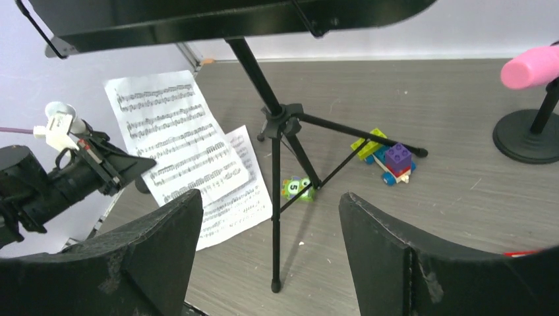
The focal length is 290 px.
**Question:** In a horizontally mirrored copy of this shot, the tripod leg @ column 276, row 190 sits on which side of the pink microphone @ column 530, row 70, right or left?
**Answer:** right

**Question:** Panning which way, left or right, would carry the pink microphone @ column 530, row 70 out of view before it ever reaches the centre?
**Answer:** left

